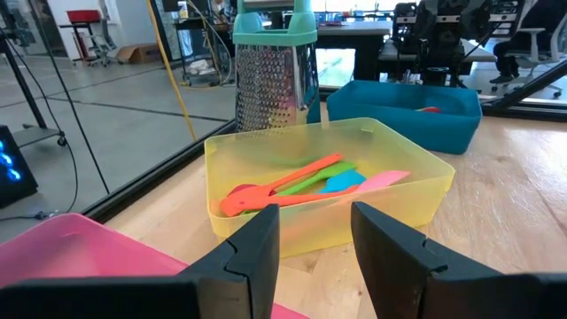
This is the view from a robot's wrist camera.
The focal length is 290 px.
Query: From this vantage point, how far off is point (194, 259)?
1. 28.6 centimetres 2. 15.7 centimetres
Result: 1
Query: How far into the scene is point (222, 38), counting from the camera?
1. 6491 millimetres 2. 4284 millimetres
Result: 2
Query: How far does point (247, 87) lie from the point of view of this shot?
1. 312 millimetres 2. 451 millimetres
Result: 2
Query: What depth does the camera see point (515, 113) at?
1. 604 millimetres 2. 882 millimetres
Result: 1
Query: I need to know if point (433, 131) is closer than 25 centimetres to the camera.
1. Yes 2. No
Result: 2
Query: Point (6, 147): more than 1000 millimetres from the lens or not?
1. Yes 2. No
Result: 1
